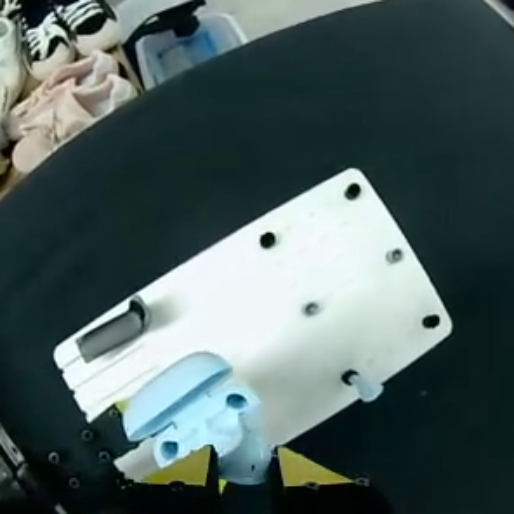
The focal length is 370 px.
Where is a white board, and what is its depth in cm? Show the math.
Location: (240, 299)
Opposite edges: (202, 254), (307, 430)
Size in pixels = sqrt((307 - 202)^2 + (430 - 254)^2) = 205 px
Real size ≈ 15.8 cm
Depth = focal length * real size / size in pixels = 370 * 15.8 / 205 = 28.5 cm
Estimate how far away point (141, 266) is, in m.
0.29
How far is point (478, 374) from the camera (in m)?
0.28
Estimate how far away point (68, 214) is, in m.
0.29
